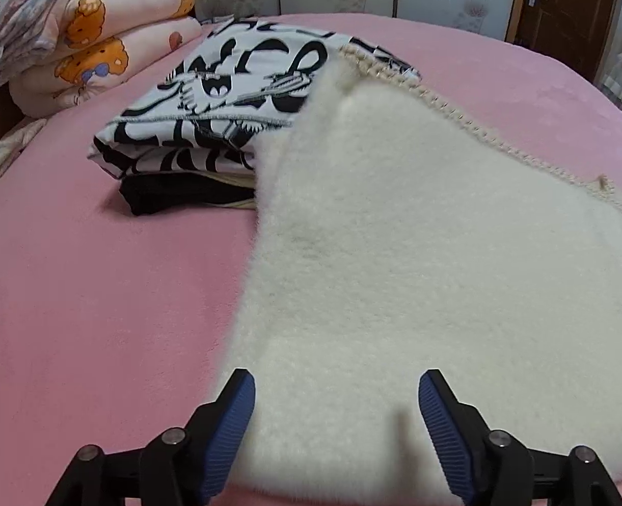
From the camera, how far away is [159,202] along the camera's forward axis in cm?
28.1

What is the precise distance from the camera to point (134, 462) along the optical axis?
0.191ft

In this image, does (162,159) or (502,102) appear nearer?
(162,159)

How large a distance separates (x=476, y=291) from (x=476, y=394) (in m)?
0.065

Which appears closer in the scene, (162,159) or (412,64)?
(162,159)

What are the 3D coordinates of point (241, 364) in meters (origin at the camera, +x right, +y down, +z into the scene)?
(-0.036, 0.056, 0.149)

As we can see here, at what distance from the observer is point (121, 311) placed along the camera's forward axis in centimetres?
21.0

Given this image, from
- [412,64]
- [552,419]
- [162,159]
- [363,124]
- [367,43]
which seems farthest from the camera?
[412,64]

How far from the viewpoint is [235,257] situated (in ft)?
0.781

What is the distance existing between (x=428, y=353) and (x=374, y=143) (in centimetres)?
14.4

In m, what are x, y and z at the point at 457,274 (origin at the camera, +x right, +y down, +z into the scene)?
(0.091, 0.012, 0.181)

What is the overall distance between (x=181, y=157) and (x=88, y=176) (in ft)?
0.697

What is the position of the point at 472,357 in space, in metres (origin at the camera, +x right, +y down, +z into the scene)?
(0.090, 0.056, 0.150)

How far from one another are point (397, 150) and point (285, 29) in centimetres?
26.7

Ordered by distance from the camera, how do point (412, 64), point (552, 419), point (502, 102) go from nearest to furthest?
point (552, 419) < point (502, 102) < point (412, 64)

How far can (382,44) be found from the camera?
25.64 inches

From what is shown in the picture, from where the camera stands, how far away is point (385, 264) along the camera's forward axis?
0.183m

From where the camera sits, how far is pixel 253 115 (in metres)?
0.226

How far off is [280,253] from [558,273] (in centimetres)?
20.0

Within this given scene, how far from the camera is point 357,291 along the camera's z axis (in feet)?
0.573

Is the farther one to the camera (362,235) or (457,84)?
(457,84)

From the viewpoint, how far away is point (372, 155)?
0.682 ft

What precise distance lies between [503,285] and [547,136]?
0.360 meters
